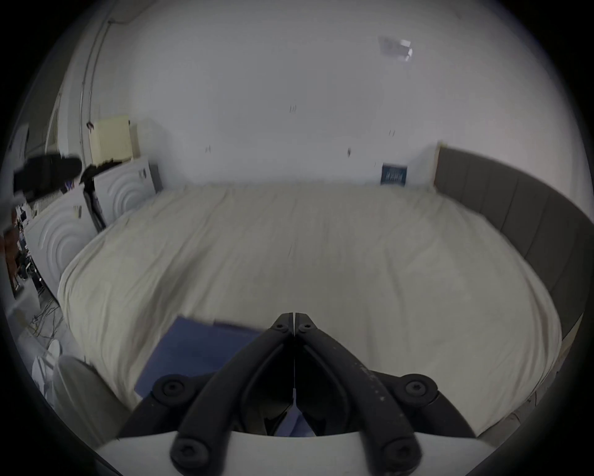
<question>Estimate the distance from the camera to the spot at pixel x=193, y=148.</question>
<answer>42.1 in</answer>
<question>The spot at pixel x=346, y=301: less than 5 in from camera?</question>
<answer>No</answer>
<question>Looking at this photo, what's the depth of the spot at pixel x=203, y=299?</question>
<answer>11.6 in</answer>
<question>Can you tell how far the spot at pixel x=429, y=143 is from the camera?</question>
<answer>32.4 in</answer>
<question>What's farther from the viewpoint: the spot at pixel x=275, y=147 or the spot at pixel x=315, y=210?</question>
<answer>The spot at pixel x=275, y=147</answer>
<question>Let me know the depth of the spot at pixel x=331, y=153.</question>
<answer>39.2 in</answer>
